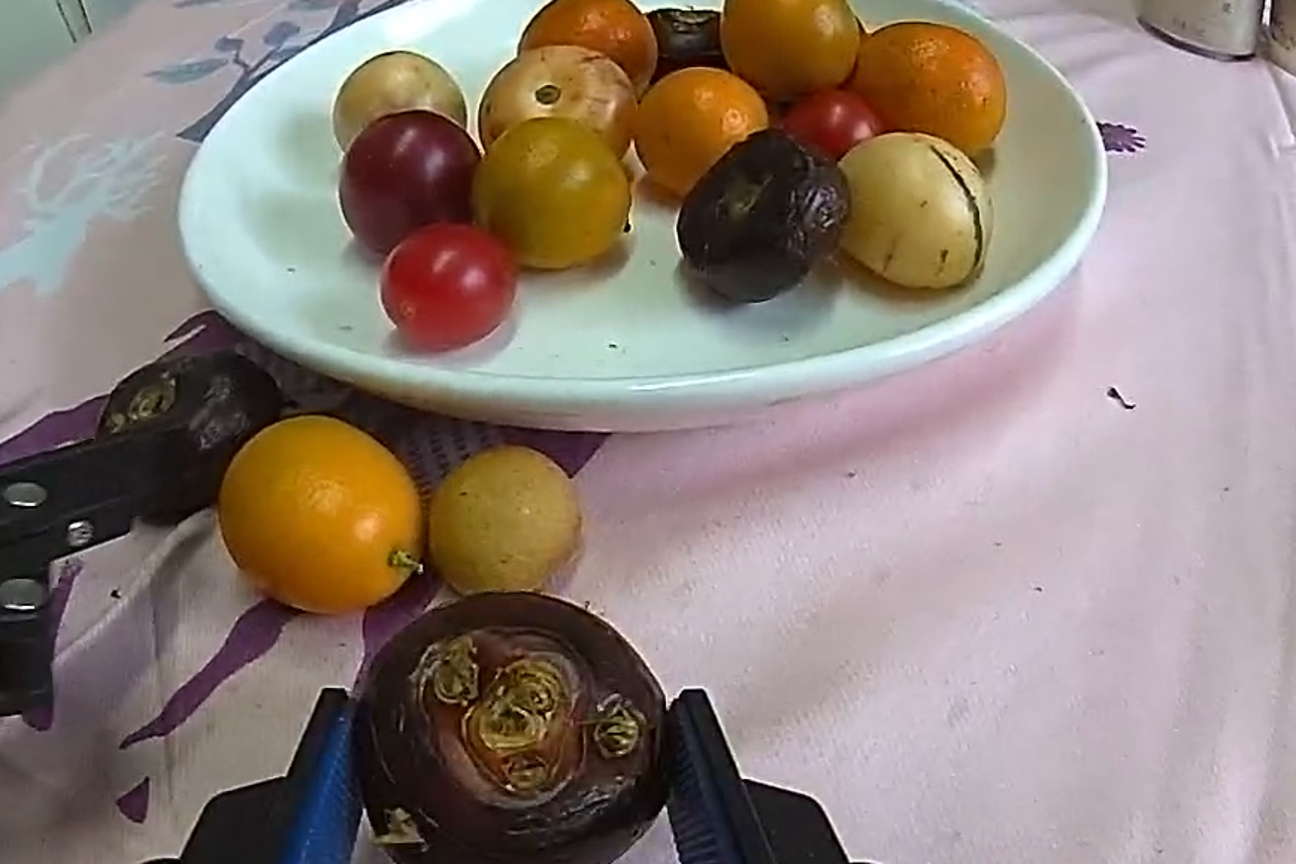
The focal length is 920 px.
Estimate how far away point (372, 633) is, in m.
0.171
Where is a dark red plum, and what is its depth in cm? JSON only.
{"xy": [409, 179], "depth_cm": 21.9}
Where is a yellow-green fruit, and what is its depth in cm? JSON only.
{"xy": [551, 191], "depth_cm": 20.4}
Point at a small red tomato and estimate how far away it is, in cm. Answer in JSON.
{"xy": [450, 284], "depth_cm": 19.3}
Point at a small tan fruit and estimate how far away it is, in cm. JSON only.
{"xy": [506, 520], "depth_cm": 16.0}
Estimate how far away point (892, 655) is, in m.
0.149
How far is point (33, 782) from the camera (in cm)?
15.8
